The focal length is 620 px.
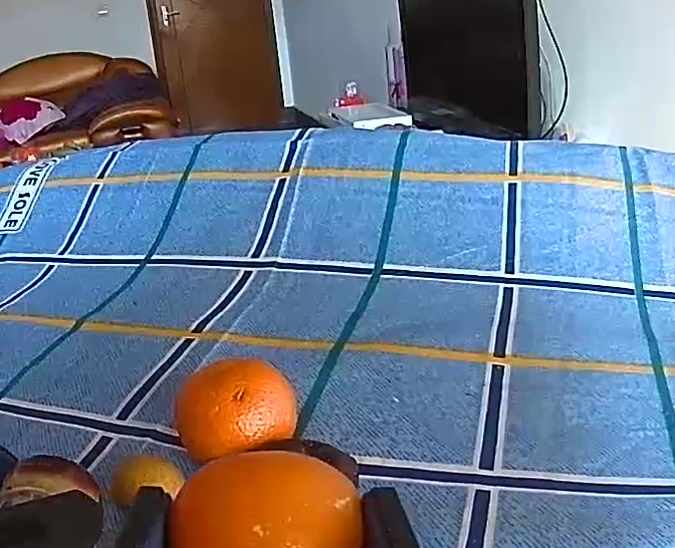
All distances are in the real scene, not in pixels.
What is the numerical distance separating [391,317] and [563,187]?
0.495 feet

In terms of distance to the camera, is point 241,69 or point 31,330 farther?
point 241,69

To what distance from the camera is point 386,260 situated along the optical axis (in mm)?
367

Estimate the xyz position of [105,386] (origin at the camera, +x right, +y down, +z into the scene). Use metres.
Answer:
(-0.109, 0.053, 0.275)

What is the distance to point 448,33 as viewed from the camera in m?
1.805

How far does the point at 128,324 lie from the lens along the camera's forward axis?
0.330 m

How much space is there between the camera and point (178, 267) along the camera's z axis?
387mm

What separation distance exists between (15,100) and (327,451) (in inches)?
147.99

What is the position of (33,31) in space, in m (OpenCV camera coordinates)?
(-2.014, -1.736, 3.653)

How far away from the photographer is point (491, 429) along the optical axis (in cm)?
23.6

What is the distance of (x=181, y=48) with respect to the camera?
4.107 meters

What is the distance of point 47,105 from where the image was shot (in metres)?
3.229

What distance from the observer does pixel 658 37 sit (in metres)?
1.210

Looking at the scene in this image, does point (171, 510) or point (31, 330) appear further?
point (31, 330)

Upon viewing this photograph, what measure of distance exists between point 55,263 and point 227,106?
4.197 m

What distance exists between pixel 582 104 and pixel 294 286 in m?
1.452

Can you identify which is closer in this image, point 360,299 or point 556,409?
point 556,409

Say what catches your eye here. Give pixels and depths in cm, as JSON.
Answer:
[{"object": "orange", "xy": [267, 540], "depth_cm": 9.7}, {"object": "sofa", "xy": [47, 75], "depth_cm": 340.0}, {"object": "dark screen", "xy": [471, 55], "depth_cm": 171.1}]
